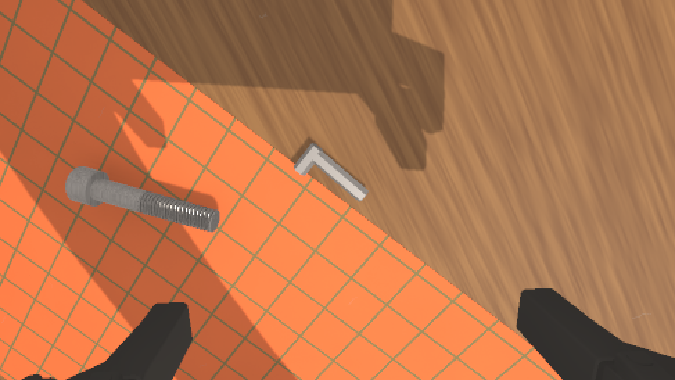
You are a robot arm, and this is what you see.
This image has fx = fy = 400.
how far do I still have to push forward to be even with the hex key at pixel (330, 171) approximately 75 mm
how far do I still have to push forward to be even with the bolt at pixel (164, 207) approximately 82 mm
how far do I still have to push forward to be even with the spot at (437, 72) approximately 73 mm
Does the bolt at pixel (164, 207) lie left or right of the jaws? left
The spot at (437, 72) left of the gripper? no
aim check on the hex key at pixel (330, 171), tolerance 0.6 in no
